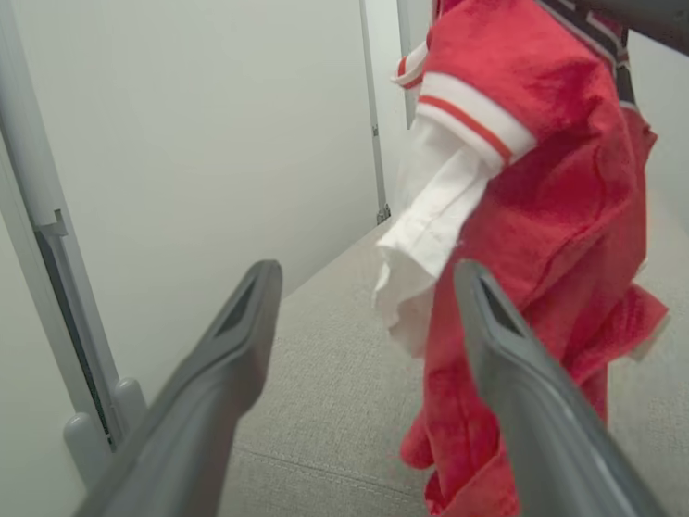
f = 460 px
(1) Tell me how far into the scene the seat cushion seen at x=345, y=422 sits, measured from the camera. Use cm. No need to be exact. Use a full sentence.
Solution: The seat cushion seen at x=345, y=422 has a depth from the camera of 38 cm.
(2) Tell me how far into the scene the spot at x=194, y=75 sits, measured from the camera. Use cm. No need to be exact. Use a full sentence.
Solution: The spot at x=194, y=75 has a depth from the camera of 78 cm.
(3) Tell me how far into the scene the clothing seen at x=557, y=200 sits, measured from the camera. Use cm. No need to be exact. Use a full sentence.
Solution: The clothing seen at x=557, y=200 has a depth from the camera of 15 cm.
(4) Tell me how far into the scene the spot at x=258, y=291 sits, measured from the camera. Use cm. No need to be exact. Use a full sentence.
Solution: The spot at x=258, y=291 has a depth from the camera of 10 cm.
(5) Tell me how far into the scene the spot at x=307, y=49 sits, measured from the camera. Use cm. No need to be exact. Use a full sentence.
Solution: The spot at x=307, y=49 has a depth from the camera of 109 cm.
